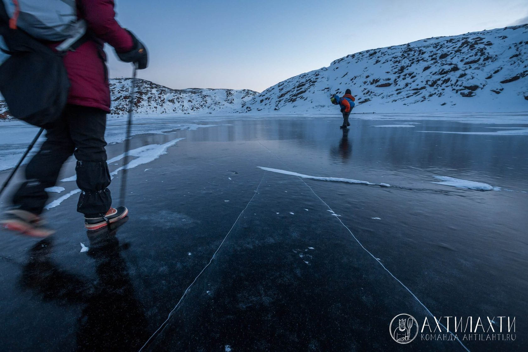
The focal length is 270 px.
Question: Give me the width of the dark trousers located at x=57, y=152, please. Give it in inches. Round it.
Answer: 20 in

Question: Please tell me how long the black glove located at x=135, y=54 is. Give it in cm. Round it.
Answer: 31 cm

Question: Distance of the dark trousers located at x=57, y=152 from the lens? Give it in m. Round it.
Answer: 1.77 m

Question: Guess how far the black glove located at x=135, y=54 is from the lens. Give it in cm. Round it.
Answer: 193 cm

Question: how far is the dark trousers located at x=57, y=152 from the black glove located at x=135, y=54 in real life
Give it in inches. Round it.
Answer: 34 in

